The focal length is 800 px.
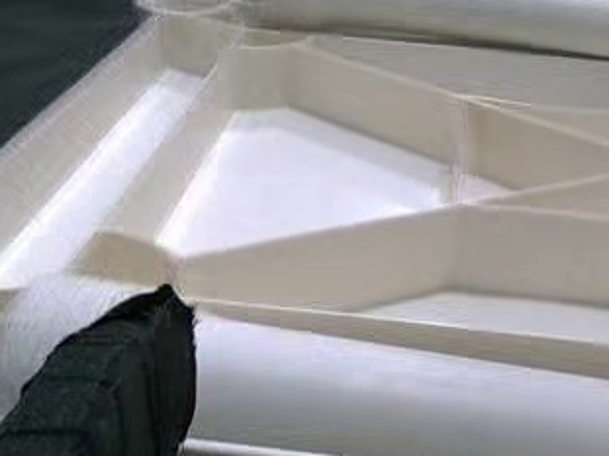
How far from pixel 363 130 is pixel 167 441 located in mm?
311

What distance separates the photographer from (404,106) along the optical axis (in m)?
0.38

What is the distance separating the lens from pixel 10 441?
70mm

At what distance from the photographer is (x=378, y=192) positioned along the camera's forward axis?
1.114 ft

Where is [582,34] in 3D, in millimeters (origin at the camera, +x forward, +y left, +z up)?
(416, -146, 101)

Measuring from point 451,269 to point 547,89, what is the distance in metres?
0.18

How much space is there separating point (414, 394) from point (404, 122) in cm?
22.5

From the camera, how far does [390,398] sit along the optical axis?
17.4 cm

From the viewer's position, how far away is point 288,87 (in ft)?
1.38

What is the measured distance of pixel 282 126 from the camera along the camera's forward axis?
1.308 feet

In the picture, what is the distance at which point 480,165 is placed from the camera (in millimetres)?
352

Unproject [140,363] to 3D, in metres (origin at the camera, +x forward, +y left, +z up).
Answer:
(0.084, 0.017, -0.014)

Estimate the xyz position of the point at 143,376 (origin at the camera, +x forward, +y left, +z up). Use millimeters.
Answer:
(86, 17, -16)

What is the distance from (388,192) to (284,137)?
0.230 feet

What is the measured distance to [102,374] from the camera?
0.08m

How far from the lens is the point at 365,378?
178 millimetres

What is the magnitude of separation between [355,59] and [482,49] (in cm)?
6.8

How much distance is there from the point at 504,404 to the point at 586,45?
298 millimetres
